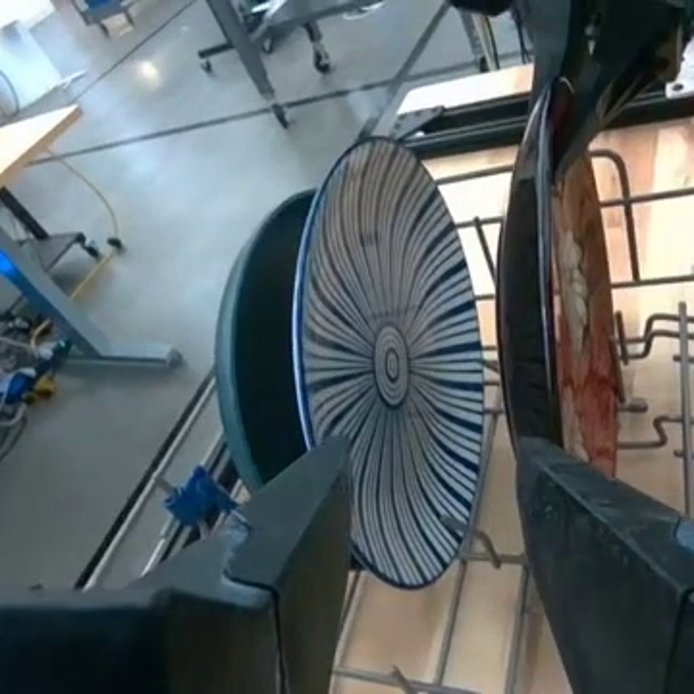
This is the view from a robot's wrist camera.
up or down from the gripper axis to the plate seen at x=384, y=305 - Down.
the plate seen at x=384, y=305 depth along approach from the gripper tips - 20.2 cm.
